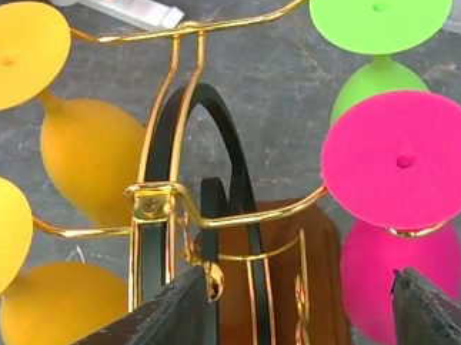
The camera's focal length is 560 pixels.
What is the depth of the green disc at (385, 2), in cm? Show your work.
Actual span ≈ 7.4 cm
Endpoints: (310, 2), (451, 2)
Span in pixels = 451 - 310 = 141 px
Depth = focal length * actual span / span in pixels = 560 * 7.4 / 141 = 29.4 cm
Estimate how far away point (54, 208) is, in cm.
57.7
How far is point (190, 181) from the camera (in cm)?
56.6
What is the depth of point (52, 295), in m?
0.305
